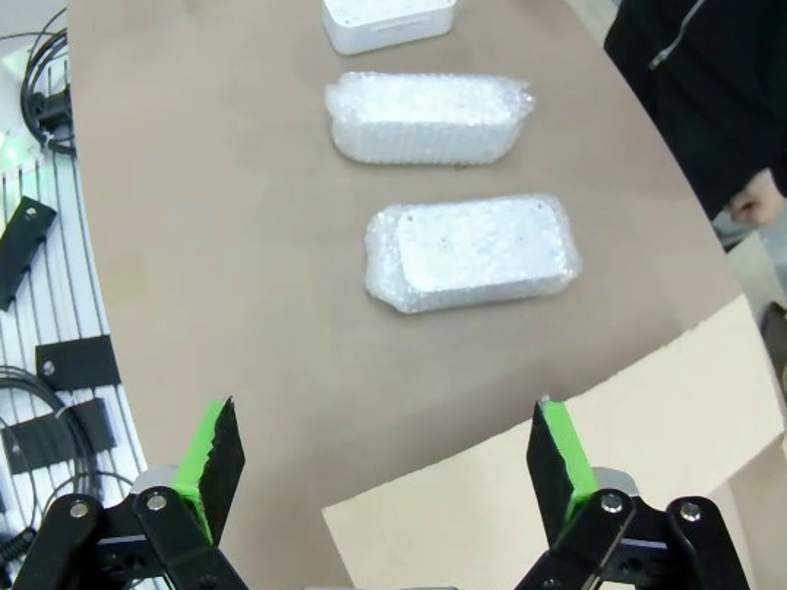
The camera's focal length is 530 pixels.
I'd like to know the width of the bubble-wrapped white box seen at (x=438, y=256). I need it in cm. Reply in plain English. It measures about 8.2 cm.
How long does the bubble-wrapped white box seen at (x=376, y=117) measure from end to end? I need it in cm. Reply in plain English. Probably 16.1 cm.
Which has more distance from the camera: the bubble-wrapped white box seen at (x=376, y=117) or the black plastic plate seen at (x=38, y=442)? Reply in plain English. The black plastic plate, it's more distant.
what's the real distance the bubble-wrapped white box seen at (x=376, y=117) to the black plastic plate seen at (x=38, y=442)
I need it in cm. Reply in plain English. Looks like 52.1 cm.
